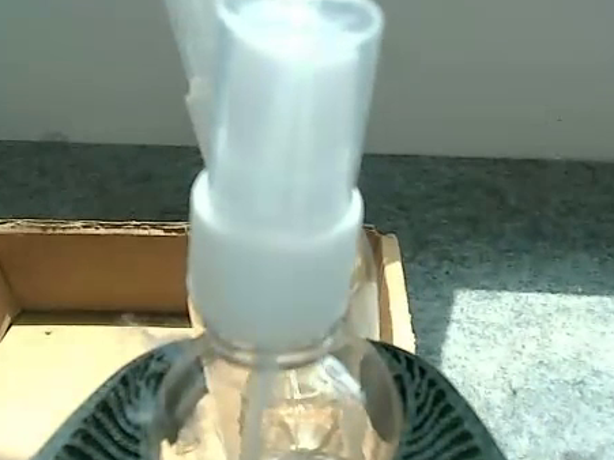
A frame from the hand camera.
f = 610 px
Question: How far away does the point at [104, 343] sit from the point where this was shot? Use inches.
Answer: From the lens, the point at [104, 343] is about 9.0 in away.

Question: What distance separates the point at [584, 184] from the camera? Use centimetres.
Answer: The distance between the lens and the point at [584, 184] is 31.9 cm.

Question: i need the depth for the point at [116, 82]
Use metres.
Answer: The point at [116, 82] sits 0.344 m from the camera.

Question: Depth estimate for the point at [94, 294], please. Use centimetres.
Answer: Measured from the camera, the point at [94, 294] is 23.9 cm away.

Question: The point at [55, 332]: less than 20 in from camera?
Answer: yes

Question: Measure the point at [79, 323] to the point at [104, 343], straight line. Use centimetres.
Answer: The distance from the point at [79, 323] to the point at [104, 343] is 1.6 cm.

